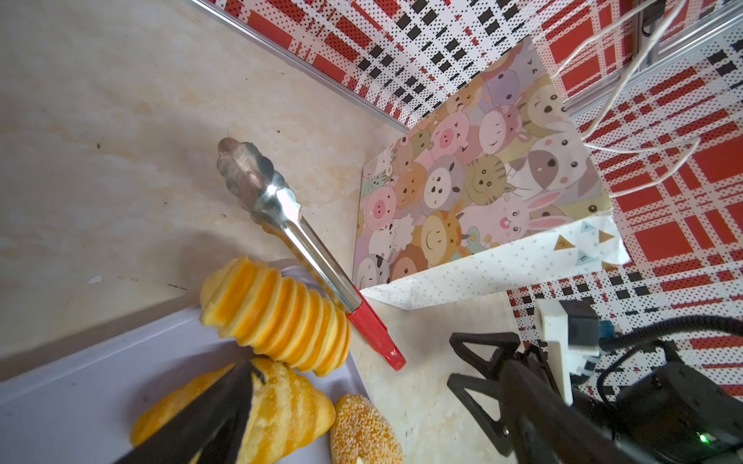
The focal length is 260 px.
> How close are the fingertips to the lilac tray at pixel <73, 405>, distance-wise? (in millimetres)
196 millimetres
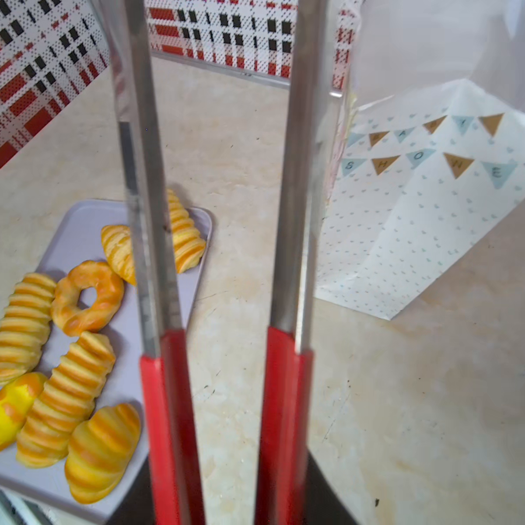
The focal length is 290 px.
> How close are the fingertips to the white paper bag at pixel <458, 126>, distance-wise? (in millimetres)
175 millimetres
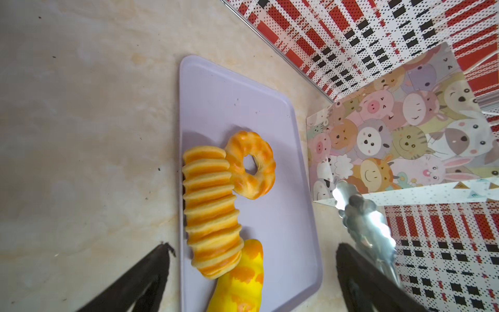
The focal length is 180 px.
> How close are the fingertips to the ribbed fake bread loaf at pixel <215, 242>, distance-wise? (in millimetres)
117 millimetres
